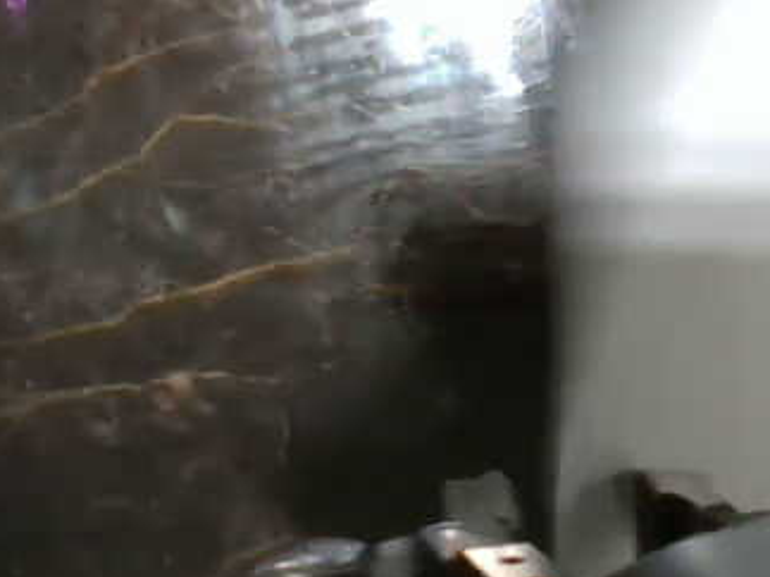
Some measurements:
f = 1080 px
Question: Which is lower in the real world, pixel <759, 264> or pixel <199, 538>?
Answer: Pixel <199, 538>.

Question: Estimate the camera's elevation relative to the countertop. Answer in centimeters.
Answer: 30.6cm.

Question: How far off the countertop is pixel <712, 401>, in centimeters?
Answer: 3.0cm.

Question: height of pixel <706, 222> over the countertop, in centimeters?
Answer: 3.1cm.

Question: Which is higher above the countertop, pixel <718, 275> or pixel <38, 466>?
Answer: Pixel <718, 275>.

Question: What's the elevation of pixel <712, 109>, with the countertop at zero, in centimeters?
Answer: 3.1cm.

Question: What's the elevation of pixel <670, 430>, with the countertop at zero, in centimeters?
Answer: 3.0cm.

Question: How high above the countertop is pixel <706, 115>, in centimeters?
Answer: 3.1cm.

